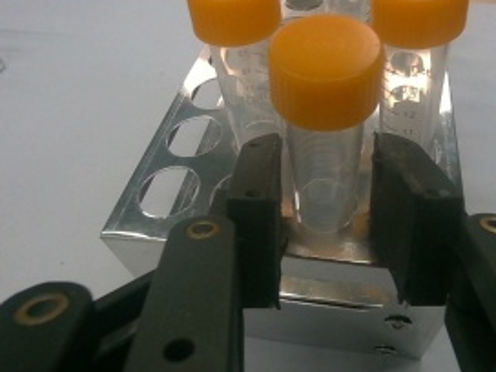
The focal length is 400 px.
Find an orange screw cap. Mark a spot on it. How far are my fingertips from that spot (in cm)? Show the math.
Where the fingertips would meet: at (329, 194), depth ~ 11.2 cm
Orange screw cap: at (327, 55), depth ~ 6.0 cm
Forward = object depth - fingertip depth = 6.0 - 11.2 = -5.2 cm
Right of the fingertips ~ -0.4 cm
Down from the fingertips ~ -2.4 cm
Straight-line distance = sqrt(forward**2 + right**2 + down**2) = sqrt((-5.2)**2 + (-0.4)**2 + (-2.4)**2) = 5.7 cm
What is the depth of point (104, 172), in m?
0.227
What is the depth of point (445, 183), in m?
0.079
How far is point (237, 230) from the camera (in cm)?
7.5
